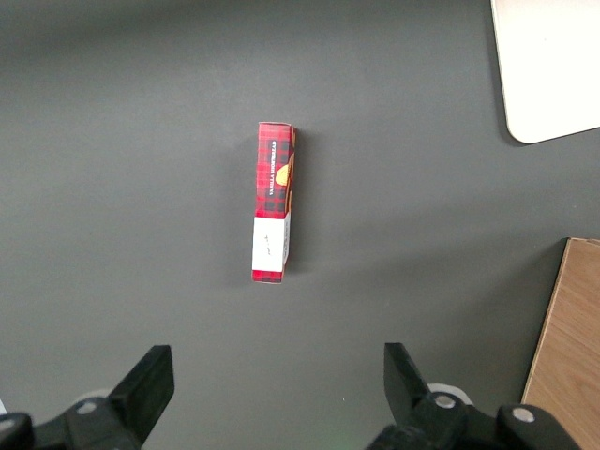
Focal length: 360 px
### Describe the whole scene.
A slim carton with a red plaid pattern and a white section lies on a plain grey surface. A pale, round-cornered object is partly in view at the top right, and a wood-grain object is partly in view at the lower right. Two black gripper parts reach in from the bottom edge.

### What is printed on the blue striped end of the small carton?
The carton has no blue striped end; its patterned parts are red and black plaid.

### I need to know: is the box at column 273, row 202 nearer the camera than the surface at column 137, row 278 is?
yes

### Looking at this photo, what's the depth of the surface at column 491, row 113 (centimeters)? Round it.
53 cm from the camera.

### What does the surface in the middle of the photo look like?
Plain, smooth and grey

